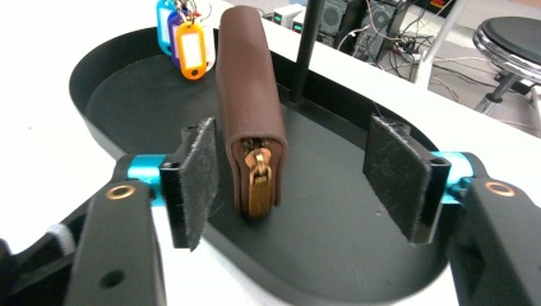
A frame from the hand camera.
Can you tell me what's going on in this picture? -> A robot gripper is held open over a dark tray containing a brown zippered case, with some colourful key tags hanging at the tray's edge.
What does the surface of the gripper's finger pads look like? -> Dark, rough and worn
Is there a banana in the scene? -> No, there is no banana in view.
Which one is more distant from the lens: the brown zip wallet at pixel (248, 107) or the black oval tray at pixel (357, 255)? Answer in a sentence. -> That's the black oval tray.
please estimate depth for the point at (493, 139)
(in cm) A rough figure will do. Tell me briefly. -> Approximately 26 centimetres.
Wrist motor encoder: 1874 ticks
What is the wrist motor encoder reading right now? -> 1874 ticks
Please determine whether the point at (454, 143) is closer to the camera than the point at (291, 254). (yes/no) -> No.
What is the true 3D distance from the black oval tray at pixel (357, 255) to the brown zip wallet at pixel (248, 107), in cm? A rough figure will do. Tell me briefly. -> 11 centimetres or so.
